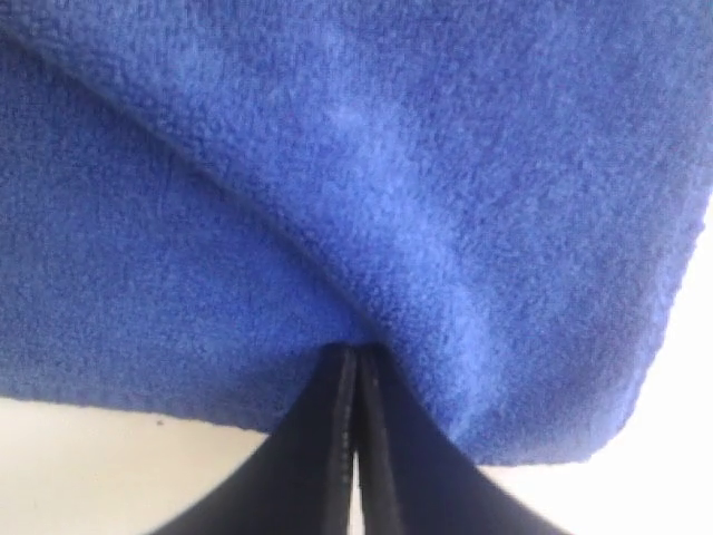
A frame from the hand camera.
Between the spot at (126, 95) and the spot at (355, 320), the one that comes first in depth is the spot at (126, 95).
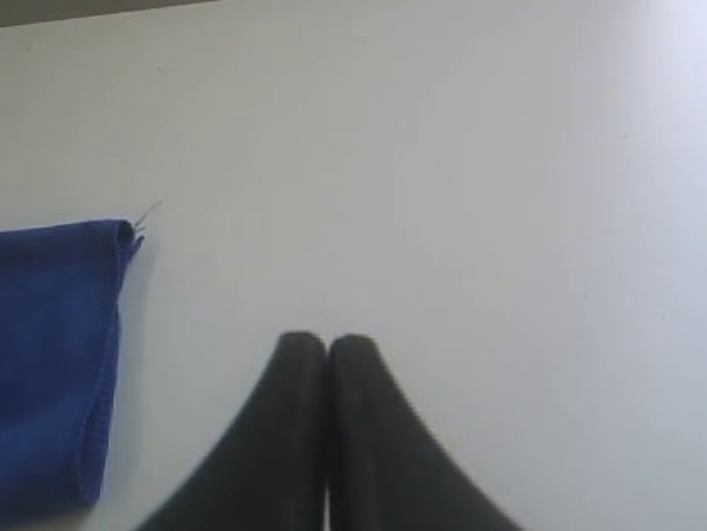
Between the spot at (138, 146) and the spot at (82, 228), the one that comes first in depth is the spot at (82, 228).
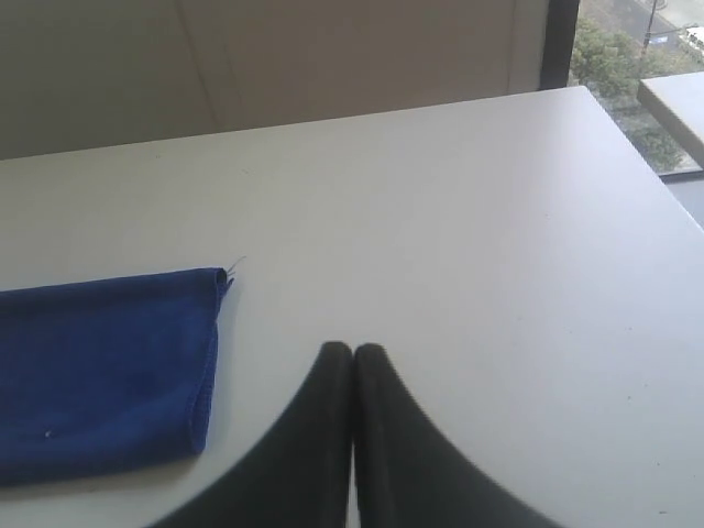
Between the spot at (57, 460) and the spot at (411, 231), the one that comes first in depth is the spot at (57, 460).
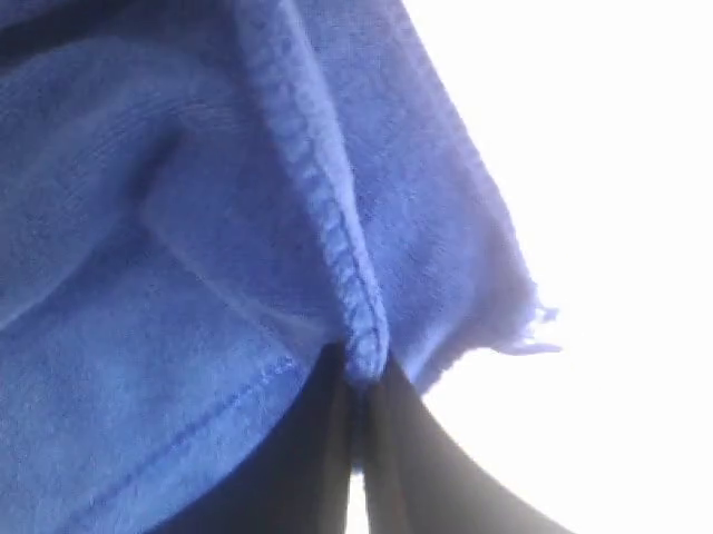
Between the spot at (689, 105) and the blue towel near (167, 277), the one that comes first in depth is the blue towel near (167, 277).
